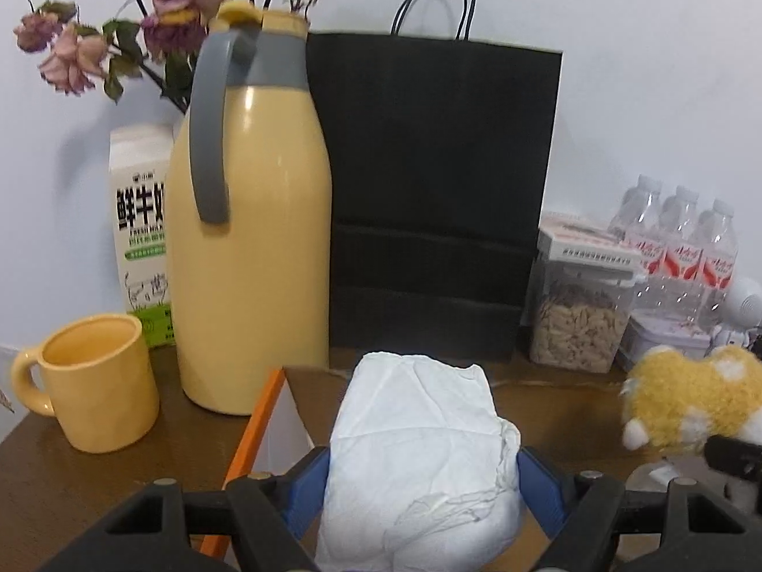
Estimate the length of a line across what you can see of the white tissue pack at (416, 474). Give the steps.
Real size ~ 6.3 cm
Edges: (329, 463), (518, 487)
Size in the image = sqrt((518 - 329)**2 + (487 - 463)**2) = 191 px
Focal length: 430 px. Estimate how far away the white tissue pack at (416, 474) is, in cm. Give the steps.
Distance = focal length * real size / size in the image = 430 * 6.3 / 191 = 14.2 cm
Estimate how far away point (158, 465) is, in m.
0.258
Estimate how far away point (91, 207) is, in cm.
47.9
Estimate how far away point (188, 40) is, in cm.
25.2
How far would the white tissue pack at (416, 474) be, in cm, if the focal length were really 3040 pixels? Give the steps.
Distance = focal length * real size / size in the image = 3040 * 6.3 / 191 = 100.3 cm
